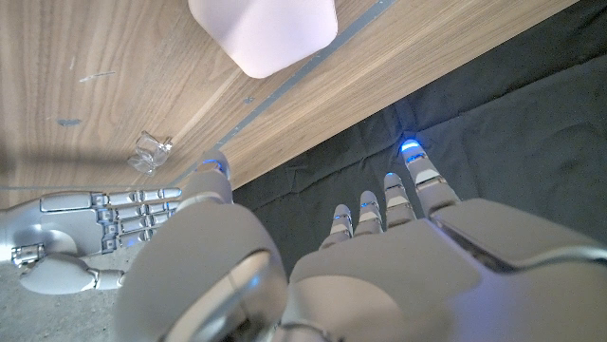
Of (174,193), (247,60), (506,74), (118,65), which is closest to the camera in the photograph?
(247,60)

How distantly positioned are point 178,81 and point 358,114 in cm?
35.6

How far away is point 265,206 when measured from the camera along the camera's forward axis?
2.779ft

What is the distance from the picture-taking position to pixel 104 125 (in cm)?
29.1

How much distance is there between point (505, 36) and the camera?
35.3 centimetres

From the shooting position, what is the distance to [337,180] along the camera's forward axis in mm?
656

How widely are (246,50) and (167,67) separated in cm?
12.0

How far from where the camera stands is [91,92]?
9.31 inches

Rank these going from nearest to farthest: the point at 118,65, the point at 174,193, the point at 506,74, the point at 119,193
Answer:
the point at 118,65 < the point at 119,193 < the point at 174,193 < the point at 506,74

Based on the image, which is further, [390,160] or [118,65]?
[390,160]

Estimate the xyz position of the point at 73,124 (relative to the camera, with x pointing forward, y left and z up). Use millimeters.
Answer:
(274, 301, 68)

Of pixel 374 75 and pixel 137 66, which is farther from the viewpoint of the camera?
pixel 374 75

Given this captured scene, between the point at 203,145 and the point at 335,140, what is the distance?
14.56 inches

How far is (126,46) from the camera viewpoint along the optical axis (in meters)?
0.201

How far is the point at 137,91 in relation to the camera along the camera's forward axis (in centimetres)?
25.3

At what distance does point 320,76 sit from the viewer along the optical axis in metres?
0.320

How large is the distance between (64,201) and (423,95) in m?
0.678

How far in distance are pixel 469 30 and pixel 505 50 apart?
0.639ft

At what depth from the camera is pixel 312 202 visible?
0.721 m

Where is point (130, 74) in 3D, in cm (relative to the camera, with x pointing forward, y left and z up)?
(23.0, 19.0, 10.7)

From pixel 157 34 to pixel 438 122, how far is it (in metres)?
0.543

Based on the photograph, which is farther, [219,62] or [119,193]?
[119,193]

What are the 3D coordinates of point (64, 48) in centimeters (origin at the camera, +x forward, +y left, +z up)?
(18.8, 21.5, 10.9)
